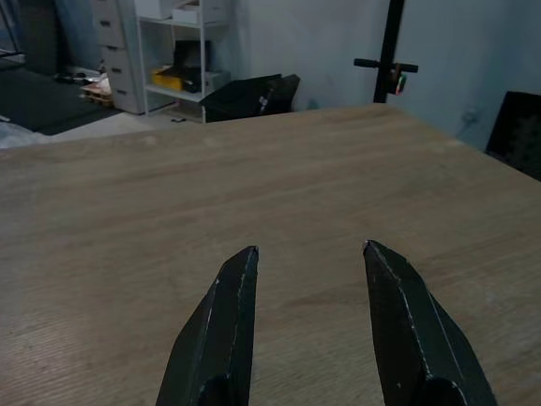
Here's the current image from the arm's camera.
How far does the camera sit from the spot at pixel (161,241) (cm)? Looks like 34.9 centimetres.
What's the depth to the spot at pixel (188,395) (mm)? 63 millimetres or so.
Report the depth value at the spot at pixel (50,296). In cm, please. 29.1 centimetres from the camera.
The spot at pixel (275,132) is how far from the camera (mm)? Its depth is about 567 millimetres.
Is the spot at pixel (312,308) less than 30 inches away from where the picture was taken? Yes
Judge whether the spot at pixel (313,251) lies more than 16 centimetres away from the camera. Yes
